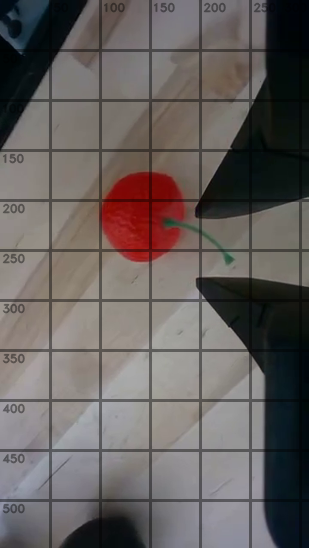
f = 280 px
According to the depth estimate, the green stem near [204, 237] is 13.5 cm from the camera.
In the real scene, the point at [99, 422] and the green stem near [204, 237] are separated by 11.9 cm, point to point.
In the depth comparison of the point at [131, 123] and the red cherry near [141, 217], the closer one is the red cherry near [141, 217].
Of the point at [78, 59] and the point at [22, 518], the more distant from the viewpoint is the point at [22, 518].
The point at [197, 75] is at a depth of 13.1 cm.
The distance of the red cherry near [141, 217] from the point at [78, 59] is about 10.6 cm.
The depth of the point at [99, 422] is 15.8 cm.
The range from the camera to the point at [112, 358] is 15.3 cm.
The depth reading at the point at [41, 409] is 16.9 cm.
